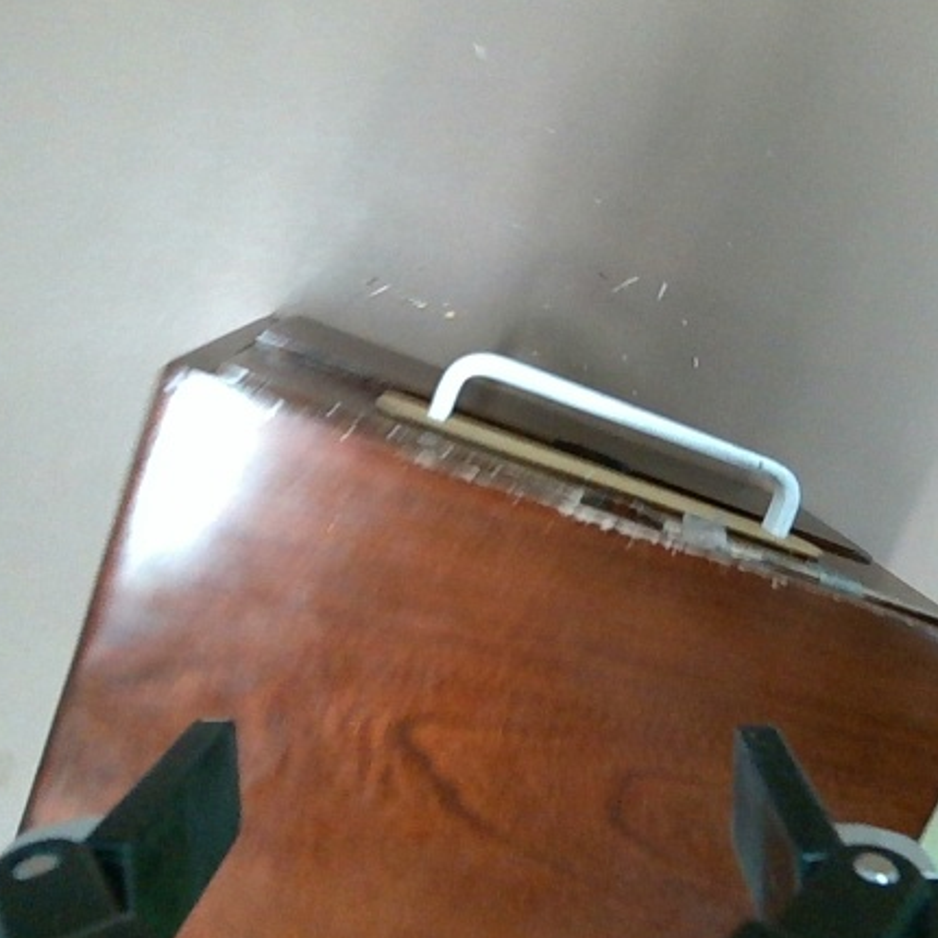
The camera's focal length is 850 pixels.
Q1. Tell me the sideways distance I'd have to cover to line up with the white handle. Roughly is fine.
A1. Maybe 1 cm left.

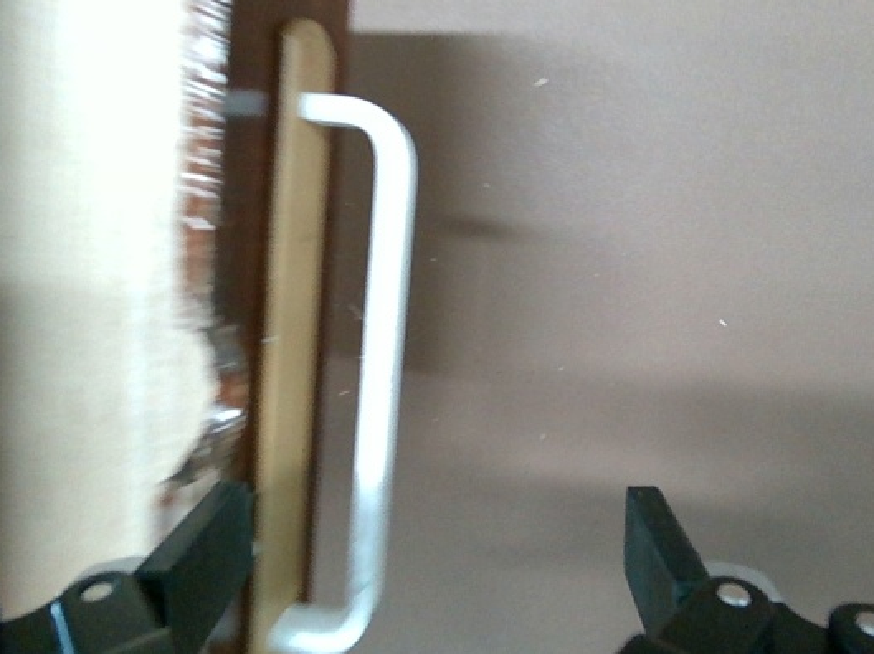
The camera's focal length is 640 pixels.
Q2. Tell me the sideways distance I'd have to cover to line up with the white handle. Roughly is fine.
A2. Maybe 4 cm left.

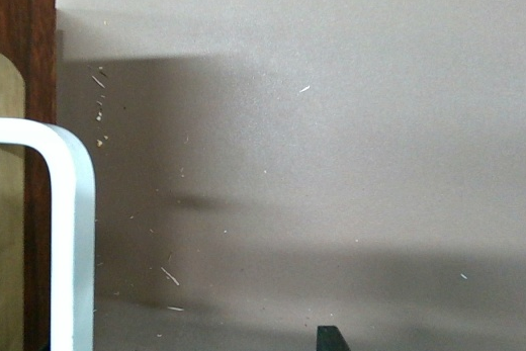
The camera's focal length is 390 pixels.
Q3. Tell me the sideways distance I'd have to cover to line up with the white handle. Roughly is fine.
A3. Maybe 3 cm left.

